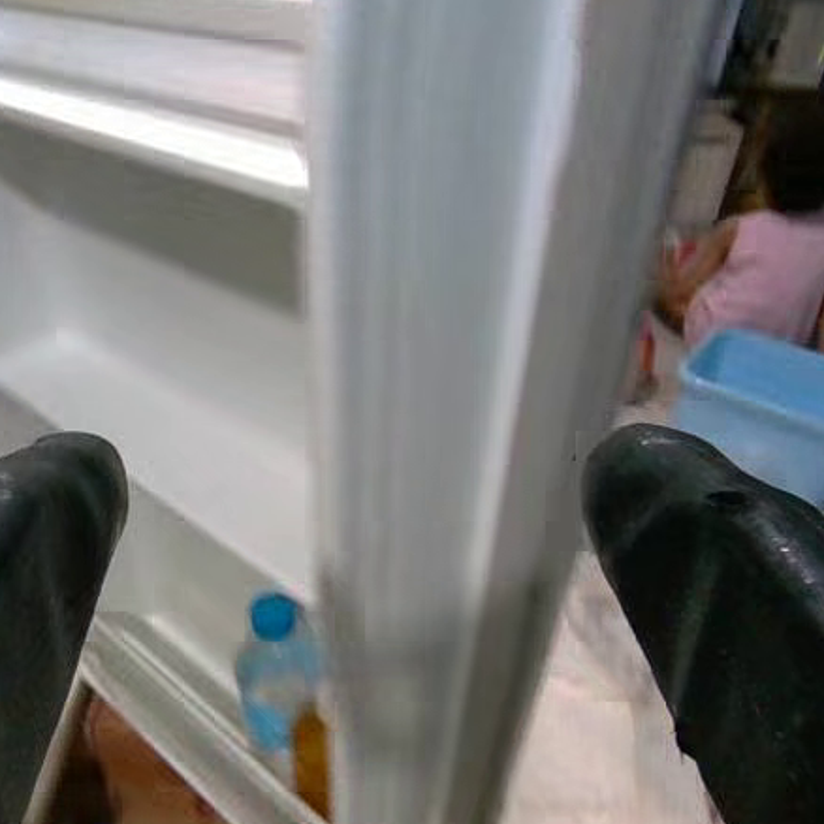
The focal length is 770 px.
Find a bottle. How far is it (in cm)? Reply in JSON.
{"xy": [277, 666], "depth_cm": 50.2}
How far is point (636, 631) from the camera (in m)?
0.093
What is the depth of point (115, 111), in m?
0.331
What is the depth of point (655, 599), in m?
0.087
